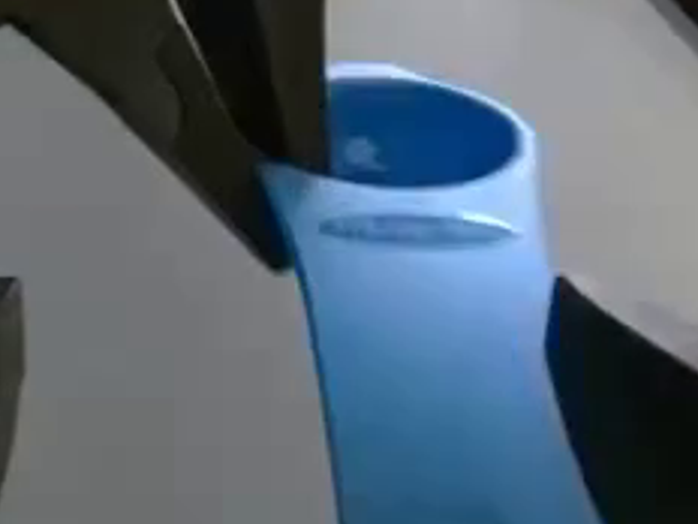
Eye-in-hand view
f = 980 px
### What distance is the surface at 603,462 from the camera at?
roughly 102mm

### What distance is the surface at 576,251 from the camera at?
roughly 402mm

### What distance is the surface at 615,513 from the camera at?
roughly 100mm

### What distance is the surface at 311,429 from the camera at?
roughly 319mm

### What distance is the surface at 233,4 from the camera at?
roughly 161mm

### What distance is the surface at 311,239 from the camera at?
roughly 152mm

